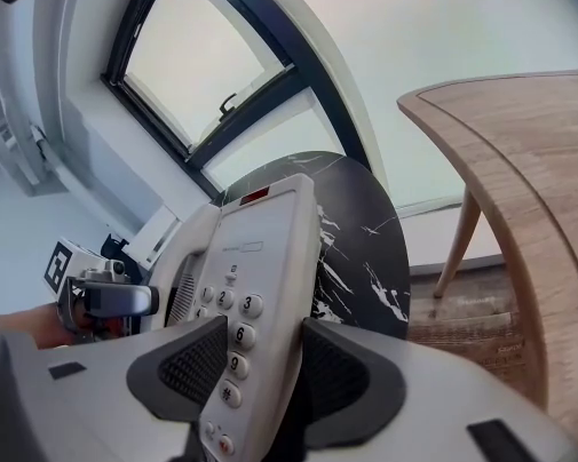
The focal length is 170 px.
> Report the depth value at the keypad at (x=239, y=333). Give it in centimetres. Roughly is fine.
Estimated at 10 cm.
> How far would I have to move to get from the spot at pixel (x=274, y=382) to the keypad at (x=239, y=333) in a straight line in centimetres? Roughly is fine.
4 cm
> How much distance lies between the spot at pixel (x=325, y=224) and the spot at pixel (x=255, y=210), point to point in centimetres? Roughly is fine.
Best guess: 9 cm.
> Which is the far one, the spot at pixel (x=383, y=130) or the spot at pixel (x=343, y=291)?
Looks like the spot at pixel (x=383, y=130).
> Which object has the greater depth, the spot at pixel (x=238, y=272) or the spot at pixel (x=325, y=224)?
The more distant is the spot at pixel (x=325, y=224).
> Does the camera see the spot at pixel (x=111, y=174) from a shorter distance than the spot at pixel (x=274, y=382)? (Y/N)
N.
> Tell me the distance from the camera to the spot at pixel (x=255, y=210). Give it in centimetres. Roughly is fine.
Close to 13 cm.
